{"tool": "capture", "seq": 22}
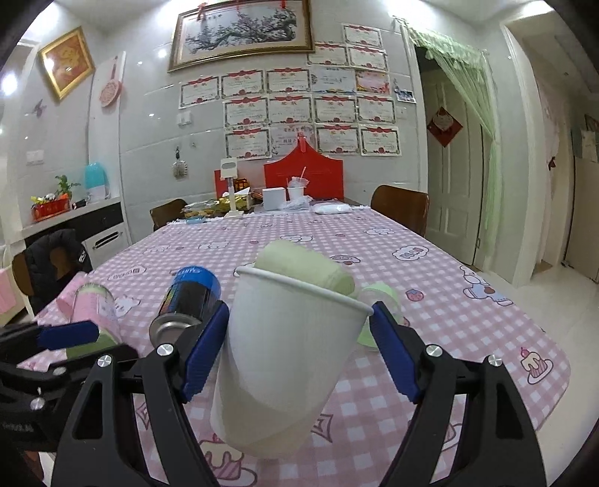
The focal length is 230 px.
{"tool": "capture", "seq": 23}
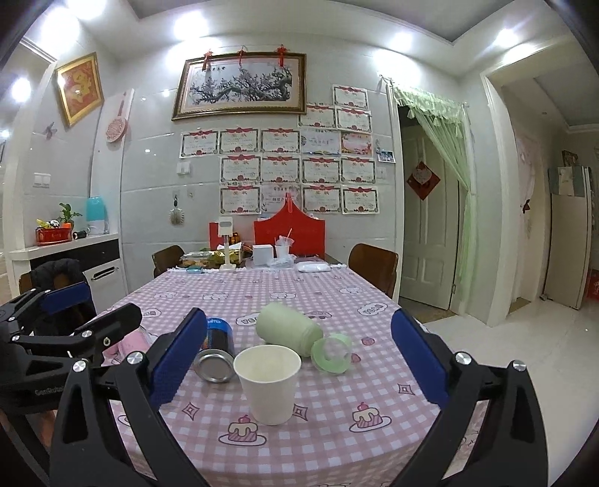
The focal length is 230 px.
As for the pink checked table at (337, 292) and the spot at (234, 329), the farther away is the pink checked table at (337, 292).
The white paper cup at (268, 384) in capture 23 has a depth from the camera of 196 millimetres.
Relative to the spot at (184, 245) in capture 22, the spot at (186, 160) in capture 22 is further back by 693 millimetres.
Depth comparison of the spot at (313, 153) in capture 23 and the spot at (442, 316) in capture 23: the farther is the spot at (442, 316) in capture 23.
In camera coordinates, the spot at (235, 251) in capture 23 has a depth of 1117 millimetres.
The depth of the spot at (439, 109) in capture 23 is 1507 millimetres.
